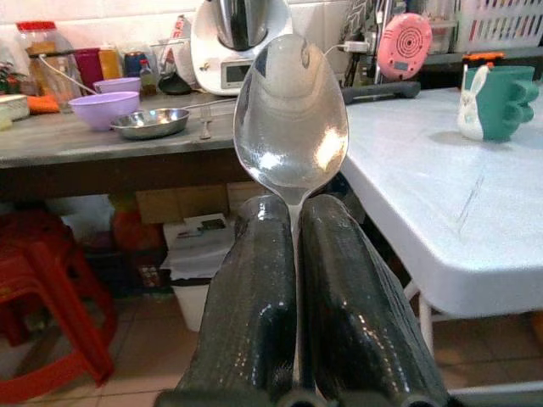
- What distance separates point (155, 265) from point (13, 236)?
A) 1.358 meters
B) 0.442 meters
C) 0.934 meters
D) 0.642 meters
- B
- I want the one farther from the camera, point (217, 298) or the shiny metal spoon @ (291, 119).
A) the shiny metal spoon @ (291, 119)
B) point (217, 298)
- A
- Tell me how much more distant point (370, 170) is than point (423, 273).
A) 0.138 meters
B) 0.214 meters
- A
